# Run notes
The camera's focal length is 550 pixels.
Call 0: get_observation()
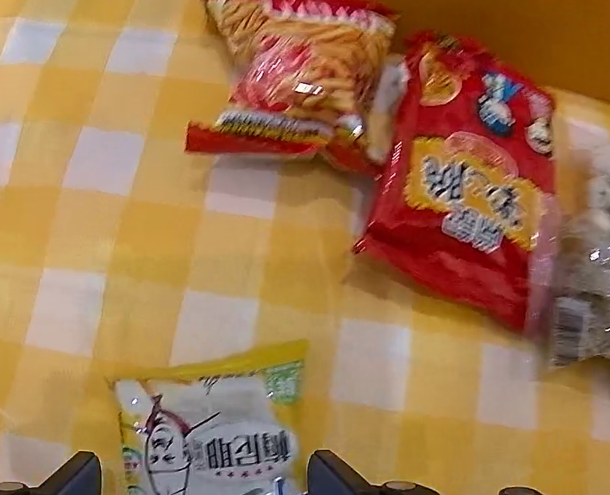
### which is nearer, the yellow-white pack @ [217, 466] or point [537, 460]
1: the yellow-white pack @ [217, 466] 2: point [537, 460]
1: the yellow-white pack @ [217, 466]

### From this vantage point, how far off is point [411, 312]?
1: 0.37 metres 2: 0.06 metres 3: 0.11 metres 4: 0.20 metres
4: 0.20 metres

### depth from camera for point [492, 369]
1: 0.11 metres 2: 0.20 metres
2: 0.20 metres

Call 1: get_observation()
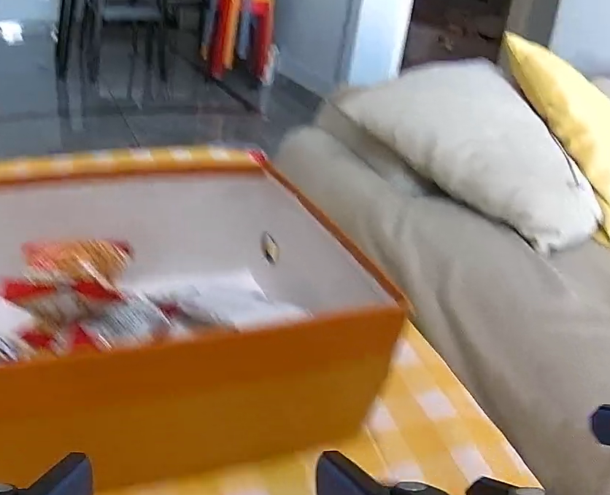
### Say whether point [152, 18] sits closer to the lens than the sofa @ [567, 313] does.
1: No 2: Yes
1: No

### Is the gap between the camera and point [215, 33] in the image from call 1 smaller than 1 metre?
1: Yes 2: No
2: No

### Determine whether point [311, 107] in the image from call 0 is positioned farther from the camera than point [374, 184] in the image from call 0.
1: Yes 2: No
2: No

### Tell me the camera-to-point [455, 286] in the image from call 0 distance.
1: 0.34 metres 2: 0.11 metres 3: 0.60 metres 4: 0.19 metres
4: 0.19 metres

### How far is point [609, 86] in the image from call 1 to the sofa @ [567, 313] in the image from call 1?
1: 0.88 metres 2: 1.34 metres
1: 0.88 metres

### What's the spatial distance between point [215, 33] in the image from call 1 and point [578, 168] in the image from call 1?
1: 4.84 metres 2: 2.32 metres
2: 2.32 metres

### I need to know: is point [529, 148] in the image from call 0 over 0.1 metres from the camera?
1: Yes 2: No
1: Yes

